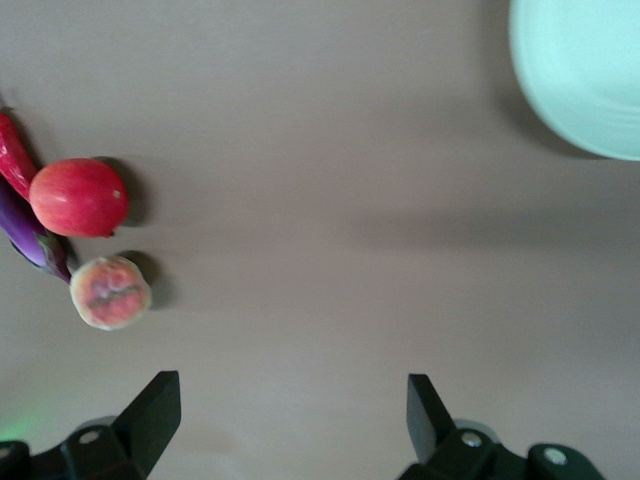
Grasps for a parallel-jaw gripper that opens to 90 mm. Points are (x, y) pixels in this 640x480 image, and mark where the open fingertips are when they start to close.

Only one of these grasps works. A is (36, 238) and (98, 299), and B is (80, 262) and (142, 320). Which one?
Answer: B

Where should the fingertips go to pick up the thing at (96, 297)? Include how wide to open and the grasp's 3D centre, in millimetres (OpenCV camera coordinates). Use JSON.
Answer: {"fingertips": [[80, 261], [141, 321]], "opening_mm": 90, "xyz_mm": [-230, 56, 420]}

